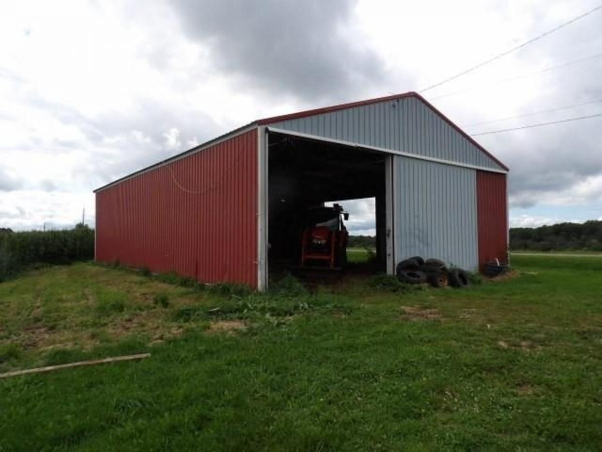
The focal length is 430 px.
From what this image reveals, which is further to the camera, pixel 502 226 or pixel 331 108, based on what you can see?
pixel 502 226

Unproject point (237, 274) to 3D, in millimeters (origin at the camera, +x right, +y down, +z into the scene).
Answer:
(-1519, 1150, 10219)

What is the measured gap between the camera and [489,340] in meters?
5.36

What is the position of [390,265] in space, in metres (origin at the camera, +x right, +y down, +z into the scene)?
(2.49, 1.11, 12.01)

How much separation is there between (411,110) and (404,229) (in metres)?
3.55

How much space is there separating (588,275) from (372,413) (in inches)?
533

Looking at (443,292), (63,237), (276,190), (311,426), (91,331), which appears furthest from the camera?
(63,237)

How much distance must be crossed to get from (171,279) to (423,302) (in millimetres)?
7705

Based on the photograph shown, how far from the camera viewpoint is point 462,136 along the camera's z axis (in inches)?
561

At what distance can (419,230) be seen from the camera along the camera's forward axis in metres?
12.6

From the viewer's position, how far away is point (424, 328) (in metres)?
5.99

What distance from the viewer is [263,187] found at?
952 cm

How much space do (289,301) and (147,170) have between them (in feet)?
35.1

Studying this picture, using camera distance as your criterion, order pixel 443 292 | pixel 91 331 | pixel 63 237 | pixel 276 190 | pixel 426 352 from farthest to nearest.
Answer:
pixel 63 237 > pixel 276 190 > pixel 443 292 > pixel 91 331 > pixel 426 352

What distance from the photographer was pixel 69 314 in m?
8.01

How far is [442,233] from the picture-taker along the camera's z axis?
13.3 metres

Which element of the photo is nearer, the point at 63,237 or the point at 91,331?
the point at 91,331

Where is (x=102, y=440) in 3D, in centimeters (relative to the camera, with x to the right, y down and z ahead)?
(-142, 153, 307)

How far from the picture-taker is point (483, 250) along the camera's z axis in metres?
14.8

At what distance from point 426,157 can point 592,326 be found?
25.1 feet

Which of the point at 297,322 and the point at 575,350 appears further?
the point at 297,322

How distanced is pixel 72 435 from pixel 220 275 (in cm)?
776

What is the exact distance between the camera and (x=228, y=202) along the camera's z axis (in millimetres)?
10789
